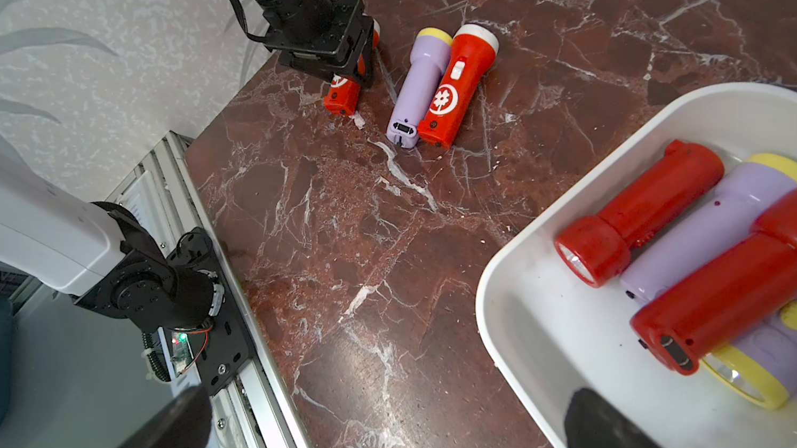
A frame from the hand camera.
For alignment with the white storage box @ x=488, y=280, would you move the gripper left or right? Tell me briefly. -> For the white storage box @ x=488, y=280, it's right.
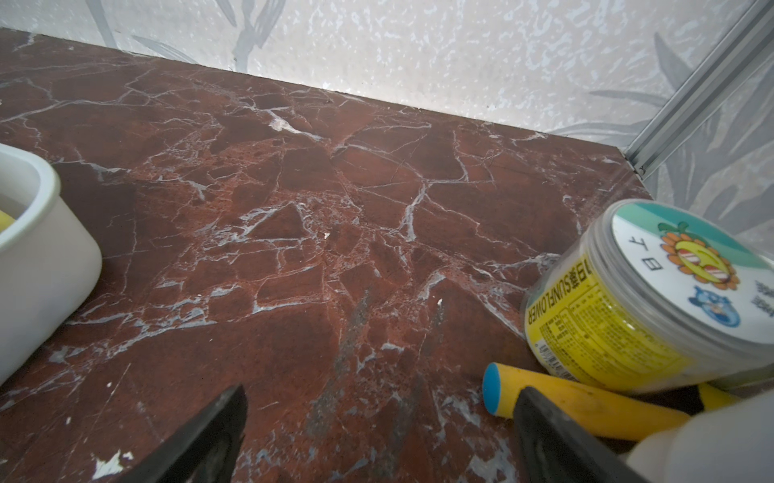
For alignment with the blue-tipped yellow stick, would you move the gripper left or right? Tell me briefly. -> For the blue-tipped yellow stick, it's right.
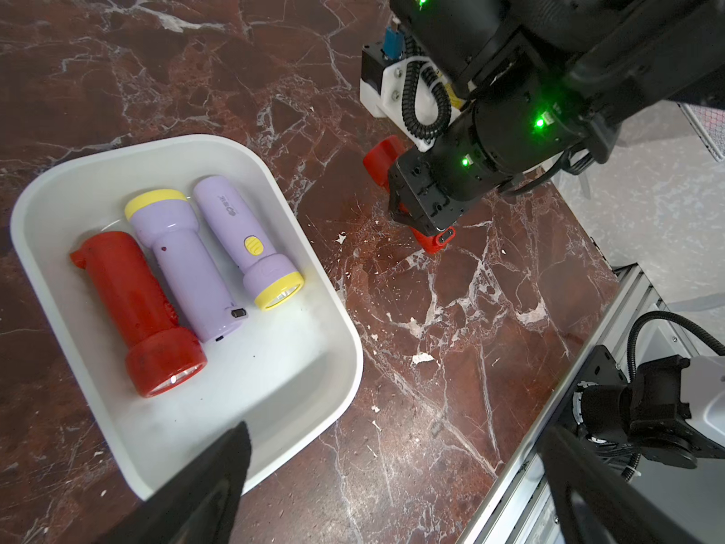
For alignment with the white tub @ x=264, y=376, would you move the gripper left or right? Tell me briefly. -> For the white tub @ x=264, y=376, it's left.
